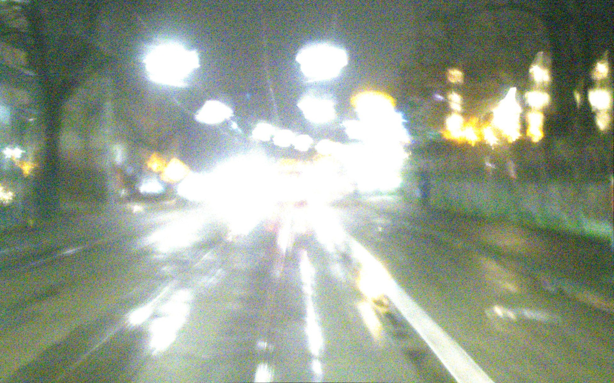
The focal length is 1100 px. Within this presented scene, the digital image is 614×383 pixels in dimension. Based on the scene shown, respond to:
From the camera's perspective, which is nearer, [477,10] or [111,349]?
[111,349]

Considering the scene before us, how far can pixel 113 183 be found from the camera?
2876 inches

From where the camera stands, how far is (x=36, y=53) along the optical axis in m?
45.6

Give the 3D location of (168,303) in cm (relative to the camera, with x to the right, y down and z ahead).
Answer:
(-164, 139, 1319)

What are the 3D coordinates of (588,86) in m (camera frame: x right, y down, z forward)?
(9.10, -3.21, 35.18)

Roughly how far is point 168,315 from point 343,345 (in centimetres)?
286

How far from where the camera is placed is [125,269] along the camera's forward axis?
1740 cm

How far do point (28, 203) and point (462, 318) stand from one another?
92.3ft

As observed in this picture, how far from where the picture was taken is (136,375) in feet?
26.8

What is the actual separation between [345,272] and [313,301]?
4288mm

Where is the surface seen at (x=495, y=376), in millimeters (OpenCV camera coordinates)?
(1451, 1432, 8364)

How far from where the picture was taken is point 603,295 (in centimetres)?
1348

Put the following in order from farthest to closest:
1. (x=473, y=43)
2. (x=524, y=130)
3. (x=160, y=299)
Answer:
(x=473, y=43), (x=524, y=130), (x=160, y=299)

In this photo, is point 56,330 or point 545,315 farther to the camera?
point 545,315

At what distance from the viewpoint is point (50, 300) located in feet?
45.0

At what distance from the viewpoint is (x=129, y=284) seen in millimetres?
15361

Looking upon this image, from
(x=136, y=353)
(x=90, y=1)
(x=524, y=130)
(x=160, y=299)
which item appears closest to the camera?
(x=136, y=353)

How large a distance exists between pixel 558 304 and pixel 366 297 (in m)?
2.33

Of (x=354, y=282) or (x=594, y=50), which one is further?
(x=594, y=50)

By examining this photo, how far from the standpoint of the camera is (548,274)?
660 inches

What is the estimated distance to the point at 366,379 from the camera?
314 inches

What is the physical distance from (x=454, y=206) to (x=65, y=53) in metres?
16.8

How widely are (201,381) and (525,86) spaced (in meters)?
36.9
